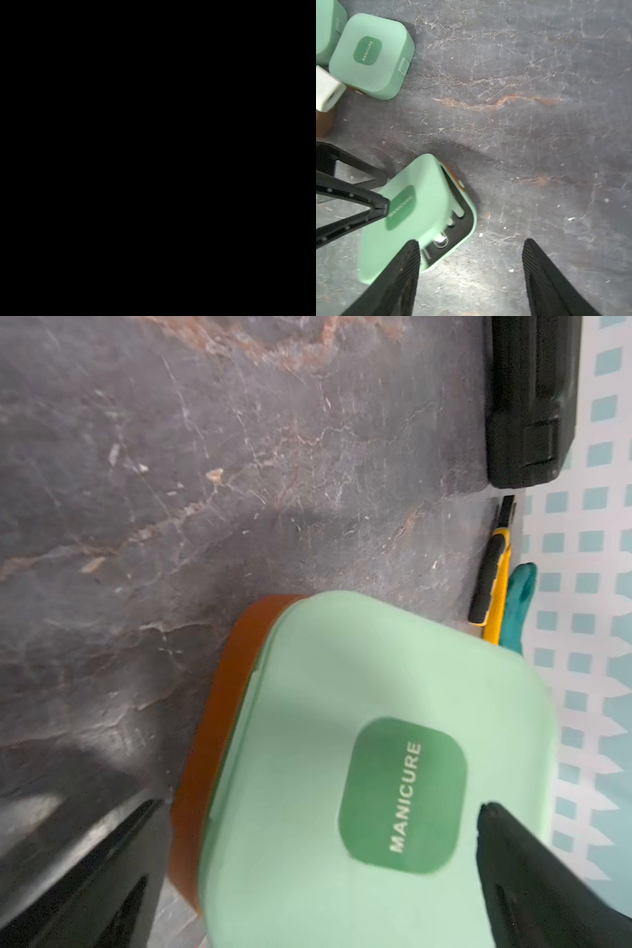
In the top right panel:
The distance separating the black insert at pixel (x=464, y=219) from the fingertips is 136 millimetres.
